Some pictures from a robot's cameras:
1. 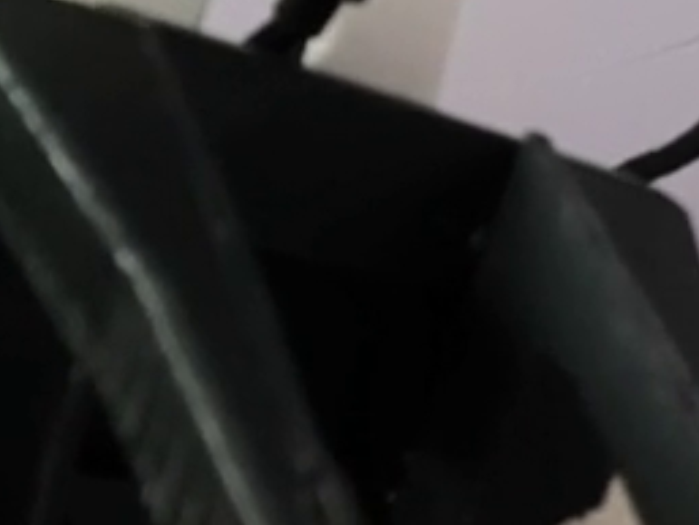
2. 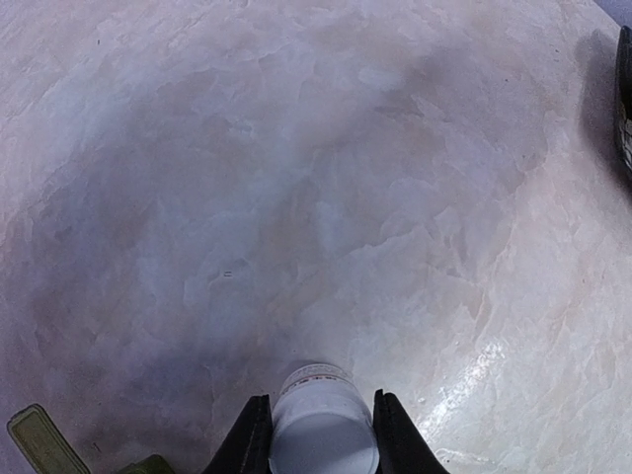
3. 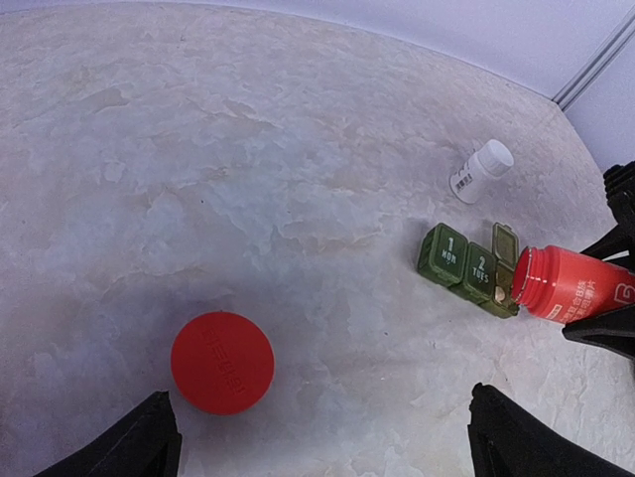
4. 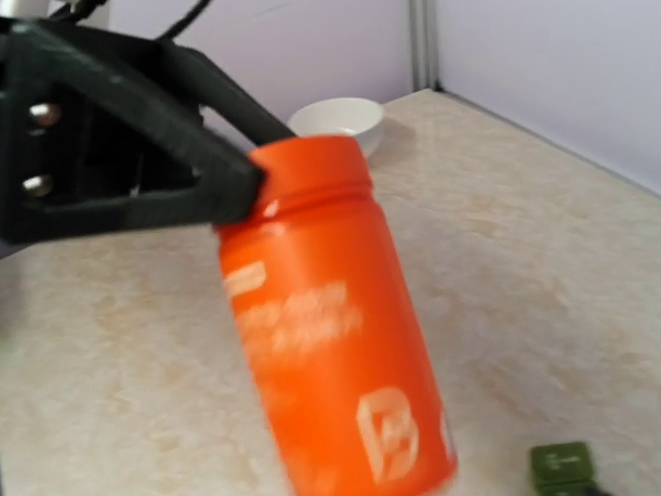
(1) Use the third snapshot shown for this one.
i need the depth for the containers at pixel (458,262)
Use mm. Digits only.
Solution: 230
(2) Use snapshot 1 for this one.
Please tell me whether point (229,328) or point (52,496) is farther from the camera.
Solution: point (52,496)
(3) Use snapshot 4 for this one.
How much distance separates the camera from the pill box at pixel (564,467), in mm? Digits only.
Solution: 327
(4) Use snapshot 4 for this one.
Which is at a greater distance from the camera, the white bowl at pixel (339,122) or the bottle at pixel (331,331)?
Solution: white bowl
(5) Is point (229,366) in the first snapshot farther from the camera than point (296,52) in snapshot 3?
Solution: No.
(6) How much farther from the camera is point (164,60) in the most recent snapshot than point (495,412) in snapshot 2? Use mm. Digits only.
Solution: 66
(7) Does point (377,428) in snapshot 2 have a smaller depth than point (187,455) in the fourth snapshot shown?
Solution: Yes.
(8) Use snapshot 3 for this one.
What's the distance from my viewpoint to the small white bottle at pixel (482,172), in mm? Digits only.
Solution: 270
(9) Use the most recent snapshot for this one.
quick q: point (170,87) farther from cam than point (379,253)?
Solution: Yes.
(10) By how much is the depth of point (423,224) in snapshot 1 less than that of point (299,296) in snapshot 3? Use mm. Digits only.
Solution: 52
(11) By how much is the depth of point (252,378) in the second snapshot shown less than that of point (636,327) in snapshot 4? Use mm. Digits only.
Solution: 302
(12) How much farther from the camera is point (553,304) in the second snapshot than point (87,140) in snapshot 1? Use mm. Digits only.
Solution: 40
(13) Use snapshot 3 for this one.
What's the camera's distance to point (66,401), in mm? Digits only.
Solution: 134
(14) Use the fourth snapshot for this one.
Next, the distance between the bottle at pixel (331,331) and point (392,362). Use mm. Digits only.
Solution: 18
